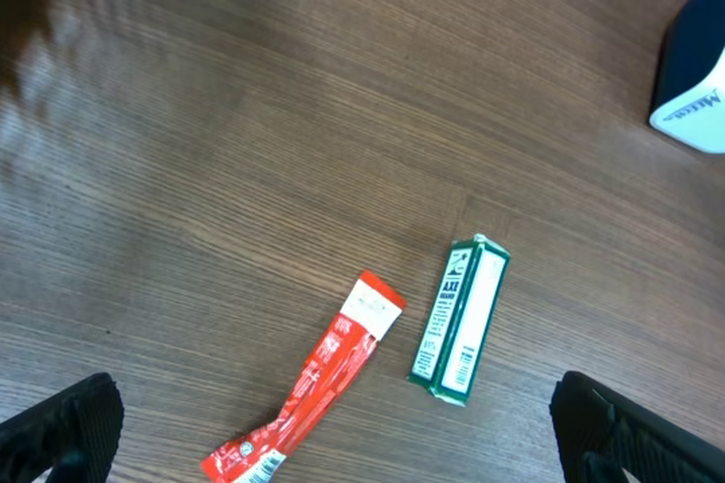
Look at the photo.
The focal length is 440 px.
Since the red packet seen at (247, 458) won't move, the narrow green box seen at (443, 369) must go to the left in the image to meet it.
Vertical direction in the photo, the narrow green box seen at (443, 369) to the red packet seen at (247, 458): down.
